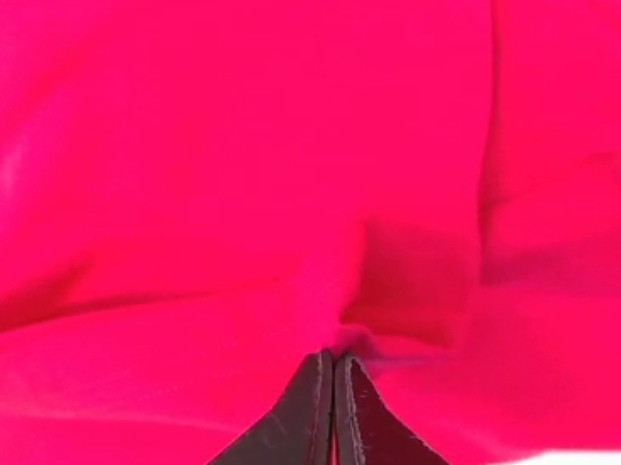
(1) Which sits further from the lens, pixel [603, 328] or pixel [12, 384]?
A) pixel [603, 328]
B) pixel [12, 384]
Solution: B
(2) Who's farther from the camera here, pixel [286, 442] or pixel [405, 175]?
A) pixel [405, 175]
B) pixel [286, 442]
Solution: A
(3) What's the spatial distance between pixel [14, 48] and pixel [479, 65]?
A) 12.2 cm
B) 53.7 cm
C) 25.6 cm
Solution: A
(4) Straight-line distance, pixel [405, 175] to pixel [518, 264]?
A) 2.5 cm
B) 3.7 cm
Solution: B
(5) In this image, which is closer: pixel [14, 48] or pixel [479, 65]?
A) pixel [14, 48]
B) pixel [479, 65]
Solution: B
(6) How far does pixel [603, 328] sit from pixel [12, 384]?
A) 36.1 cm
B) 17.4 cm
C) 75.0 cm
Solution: B
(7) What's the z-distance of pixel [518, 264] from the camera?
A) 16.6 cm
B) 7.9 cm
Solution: A
